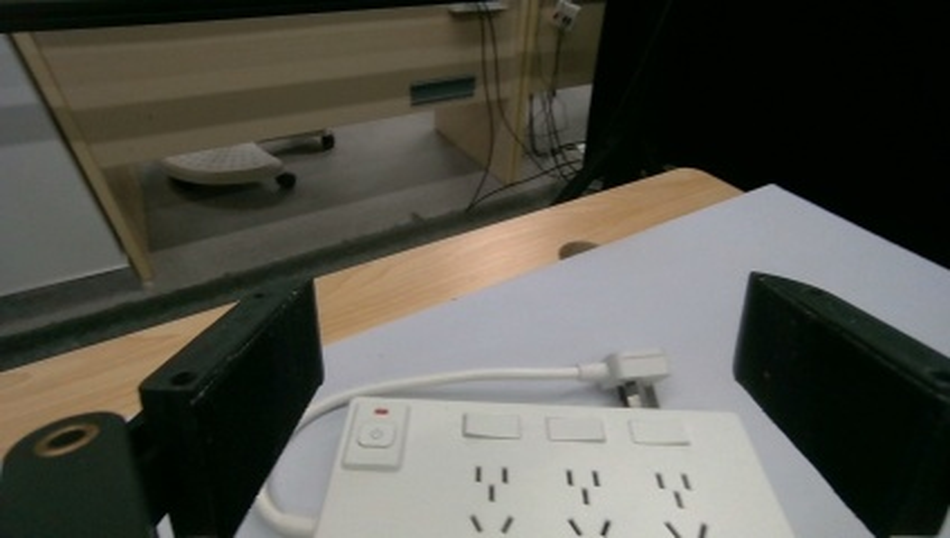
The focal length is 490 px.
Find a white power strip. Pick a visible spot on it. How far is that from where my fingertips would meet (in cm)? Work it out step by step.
Where the fingertips would meet: pixel (519, 296), depth ≈ 11.2 cm
White power strip: pixel (455, 469), depth ≈ 23.2 cm
Ahead = object depth − fingertip depth = 23.2 − 11.2 = 12.0 cm
Right of the fingertips ≈ -1.9 cm
Down from the fingertips ≈ 9.0 cm
Total distance = √(ahead² + right² + down²) = √(12.0² + (-1.9)² + 9.0²) = 15.1 cm
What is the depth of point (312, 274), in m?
1.374
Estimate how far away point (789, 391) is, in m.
0.083
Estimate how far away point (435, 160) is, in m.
1.939
